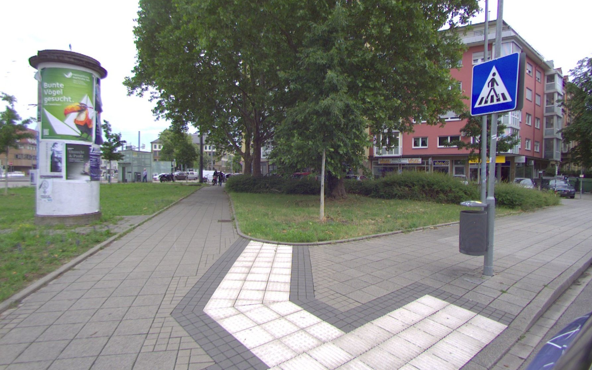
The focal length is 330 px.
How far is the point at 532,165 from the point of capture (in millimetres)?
39770

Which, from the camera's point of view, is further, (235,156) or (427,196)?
(235,156)

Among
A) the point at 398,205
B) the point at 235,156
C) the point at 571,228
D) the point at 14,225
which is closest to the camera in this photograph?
the point at 14,225

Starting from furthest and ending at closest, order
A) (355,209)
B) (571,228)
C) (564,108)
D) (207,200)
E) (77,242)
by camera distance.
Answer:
(564,108) > (207,200) > (355,209) > (571,228) > (77,242)

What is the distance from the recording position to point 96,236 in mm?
6454

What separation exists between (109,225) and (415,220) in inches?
310

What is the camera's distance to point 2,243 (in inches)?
237

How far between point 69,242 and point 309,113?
241 inches

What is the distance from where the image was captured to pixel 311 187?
2072cm

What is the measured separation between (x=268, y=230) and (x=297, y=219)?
2.09 metres

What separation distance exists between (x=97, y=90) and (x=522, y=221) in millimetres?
13613

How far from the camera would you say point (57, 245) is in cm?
581

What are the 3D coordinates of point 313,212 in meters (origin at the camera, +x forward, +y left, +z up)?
(11.51, -0.63, -0.91)

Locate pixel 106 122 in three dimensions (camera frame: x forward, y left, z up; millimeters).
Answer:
(30132, 17499, 5548)

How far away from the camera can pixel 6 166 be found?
18.5 meters

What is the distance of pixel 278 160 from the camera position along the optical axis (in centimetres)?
1298

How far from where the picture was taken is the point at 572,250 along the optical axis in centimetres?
679

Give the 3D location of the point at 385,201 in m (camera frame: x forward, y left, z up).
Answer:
(16.61, -4.49, -0.80)

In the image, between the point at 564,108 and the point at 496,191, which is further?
the point at 564,108

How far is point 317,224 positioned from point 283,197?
34.9ft

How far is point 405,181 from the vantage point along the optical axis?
1816cm

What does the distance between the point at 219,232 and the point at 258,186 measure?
15406mm

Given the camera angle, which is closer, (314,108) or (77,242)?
(77,242)
